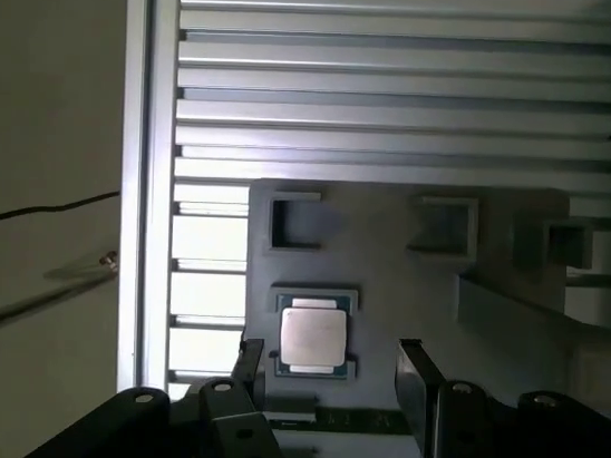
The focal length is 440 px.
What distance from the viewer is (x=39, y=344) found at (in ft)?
3.791

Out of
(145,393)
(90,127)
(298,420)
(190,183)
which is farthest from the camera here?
(90,127)

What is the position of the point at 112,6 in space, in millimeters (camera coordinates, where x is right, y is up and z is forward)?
(-501, 577, 1110)

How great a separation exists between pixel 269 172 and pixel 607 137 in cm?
23.3

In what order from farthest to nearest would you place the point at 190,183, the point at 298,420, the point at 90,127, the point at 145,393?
the point at 90,127
the point at 190,183
the point at 298,420
the point at 145,393

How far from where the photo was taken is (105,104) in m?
1.122

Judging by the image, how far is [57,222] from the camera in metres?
1.137

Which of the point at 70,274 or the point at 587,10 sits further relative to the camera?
the point at 70,274

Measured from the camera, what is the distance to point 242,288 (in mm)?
307

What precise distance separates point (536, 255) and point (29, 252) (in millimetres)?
1231

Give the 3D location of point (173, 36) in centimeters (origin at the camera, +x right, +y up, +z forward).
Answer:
(-9.1, 13.3, 29.8)

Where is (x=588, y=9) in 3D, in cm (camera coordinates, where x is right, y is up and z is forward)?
(19.1, 14.9, 29.6)

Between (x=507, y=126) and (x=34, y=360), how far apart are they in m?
1.287

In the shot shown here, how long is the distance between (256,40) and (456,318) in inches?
9.20

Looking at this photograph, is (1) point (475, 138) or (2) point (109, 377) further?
(2) point (109, 377)

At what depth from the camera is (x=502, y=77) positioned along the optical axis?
0.299 metres

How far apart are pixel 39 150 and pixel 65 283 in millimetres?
354

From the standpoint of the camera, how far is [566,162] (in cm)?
30.2

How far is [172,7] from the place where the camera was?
0.296 meters

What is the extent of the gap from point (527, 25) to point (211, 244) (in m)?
0.263

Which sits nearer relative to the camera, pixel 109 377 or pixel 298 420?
pixel 298 420

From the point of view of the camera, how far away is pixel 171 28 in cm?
29.7

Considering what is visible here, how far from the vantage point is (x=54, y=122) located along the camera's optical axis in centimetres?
112.3
